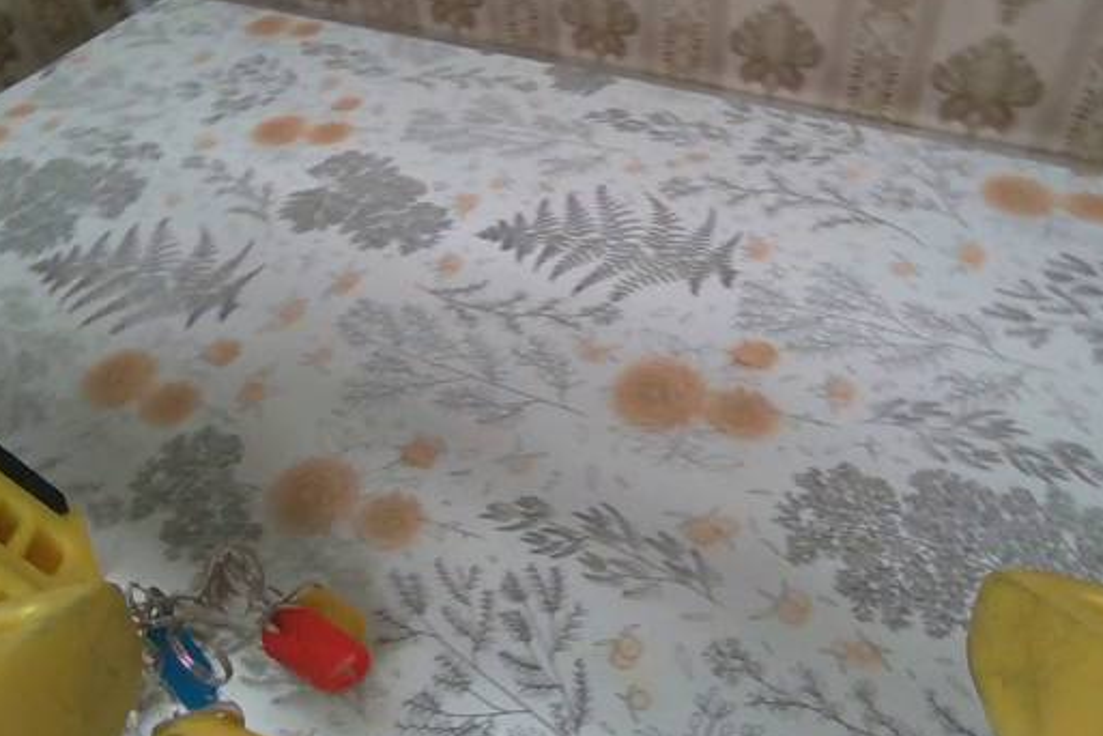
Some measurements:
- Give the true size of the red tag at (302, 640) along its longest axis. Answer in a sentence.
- The span of the red tag at (302, 640) along its longest direction is 4.2 centimetres.
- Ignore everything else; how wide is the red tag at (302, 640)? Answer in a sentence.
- In reality, the red tag at (302, 640) is 2.1 centimetres wide.
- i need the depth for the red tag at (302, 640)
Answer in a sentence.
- The red tag at (302, 640) has a depth from the camera of 29.9 centimetres.
